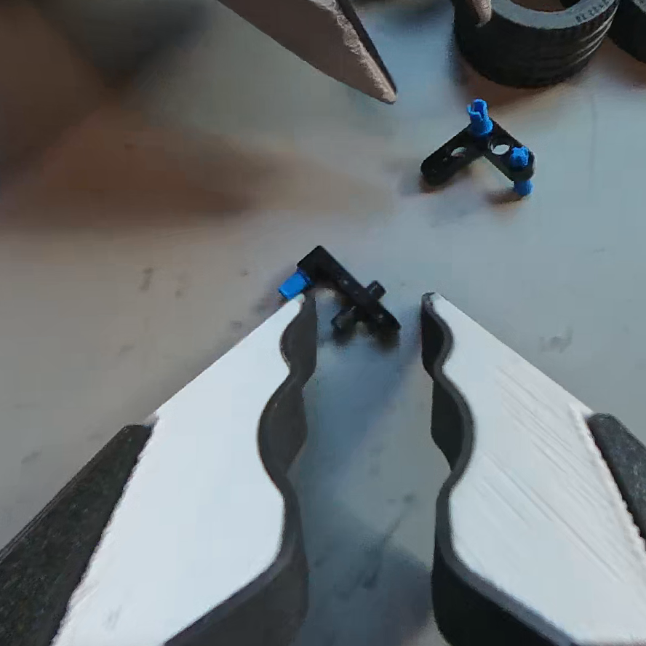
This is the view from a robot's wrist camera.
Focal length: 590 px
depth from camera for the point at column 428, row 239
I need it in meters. I'd estimate 0.160m.
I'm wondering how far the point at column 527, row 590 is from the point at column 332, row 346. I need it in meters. They're about 0.096m apart.
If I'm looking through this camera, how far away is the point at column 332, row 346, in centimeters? Maybe 15.4cm.
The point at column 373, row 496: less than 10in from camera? yes
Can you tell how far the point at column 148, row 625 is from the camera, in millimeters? Roughly 64mm.
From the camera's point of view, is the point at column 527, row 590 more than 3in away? no
